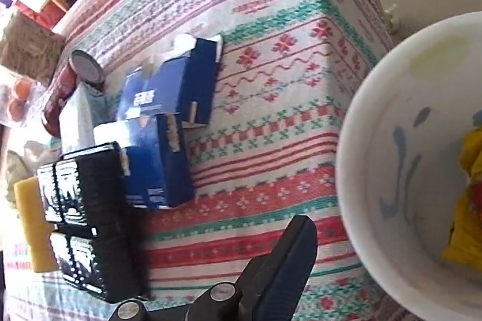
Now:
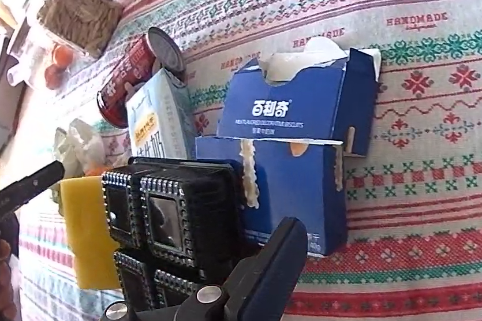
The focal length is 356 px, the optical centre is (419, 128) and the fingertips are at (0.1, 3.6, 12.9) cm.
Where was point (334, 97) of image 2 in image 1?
[180, 79]
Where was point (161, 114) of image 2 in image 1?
[80, 118]
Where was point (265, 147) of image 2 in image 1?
[130, 125]
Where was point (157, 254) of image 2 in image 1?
[69, 223]
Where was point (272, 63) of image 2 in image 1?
[155, 63]
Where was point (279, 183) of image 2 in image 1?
[139, 152]
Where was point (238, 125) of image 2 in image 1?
[125, 115]
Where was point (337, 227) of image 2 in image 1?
[181, 185]
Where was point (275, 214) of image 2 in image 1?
[140, 179]
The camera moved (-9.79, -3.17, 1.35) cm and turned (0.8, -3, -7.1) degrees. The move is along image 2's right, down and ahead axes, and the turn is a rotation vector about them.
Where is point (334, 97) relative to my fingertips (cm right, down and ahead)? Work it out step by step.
Match in image 1: (180, 79)
Lens distortion: too large to triangulate
Depth by eye ≈ 19.5 cm
Right of the camera ≈ -4.8 cm
Down from the camera ≈ -1.8 cm
From the fingertips = (right, down, depth) − fingertips = (-4.8, -1.8, 19.5) − (0.1, 3.6, 12.9) = (-4.9, -5.4, 6.6) cm
Would the fingertips close on that exact spot? no
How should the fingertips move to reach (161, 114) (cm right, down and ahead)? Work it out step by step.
Match in image 1: (80, 118)
Lens distortion: too large to triangulate
Depth by eye ≈ 20.4 cm
Right of the camera ≈ -18.2 cm
Down from the camera ≈ -1.1 cm
From the fingertips = (right, down, depth) − fingertips = (-18.2, -1.1, 20.4) − (0.1, 3.6, 12.9) = (-18.3, -4.7, 7.5) cm
Would the fingertips close on that exact spot? no
